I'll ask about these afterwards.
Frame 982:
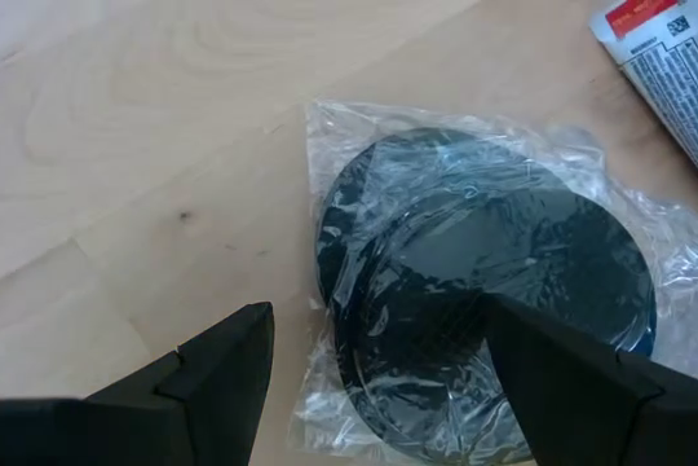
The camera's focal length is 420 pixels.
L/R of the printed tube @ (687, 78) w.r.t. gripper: Right.
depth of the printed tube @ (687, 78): 142 millimeters.
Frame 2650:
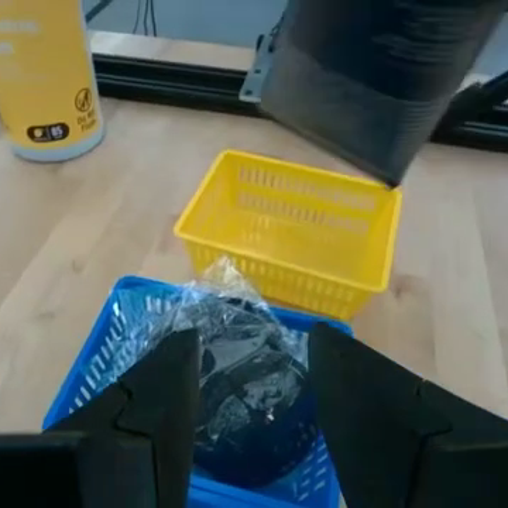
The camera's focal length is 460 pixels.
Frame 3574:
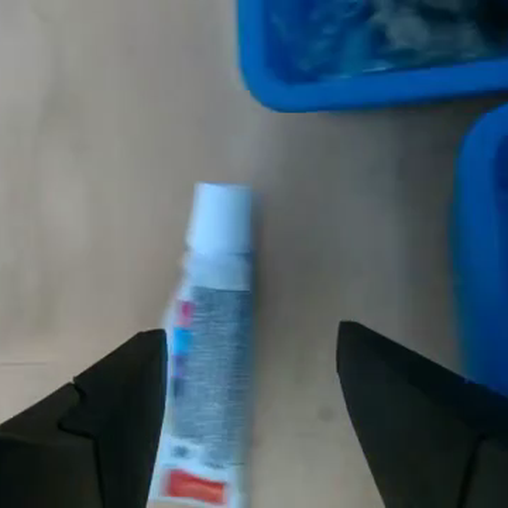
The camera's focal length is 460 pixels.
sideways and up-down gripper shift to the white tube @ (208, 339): 10 millimeters to the left, 12 millimeters down.
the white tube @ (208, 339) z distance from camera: 133 millimeters.
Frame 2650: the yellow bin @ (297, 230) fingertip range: 302 millimeters.
